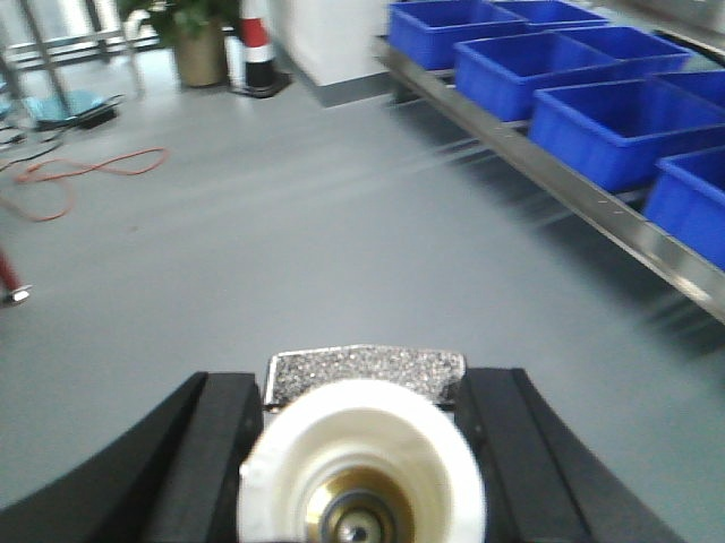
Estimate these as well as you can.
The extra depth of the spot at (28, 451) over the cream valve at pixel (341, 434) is 1.25 meters.
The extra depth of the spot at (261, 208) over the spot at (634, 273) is 0.33 meters.
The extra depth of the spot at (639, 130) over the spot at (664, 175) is 0.49 meters.
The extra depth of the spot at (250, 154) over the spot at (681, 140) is 0.89 meters.
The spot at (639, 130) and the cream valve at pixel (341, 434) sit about 1.95 meters from each other.
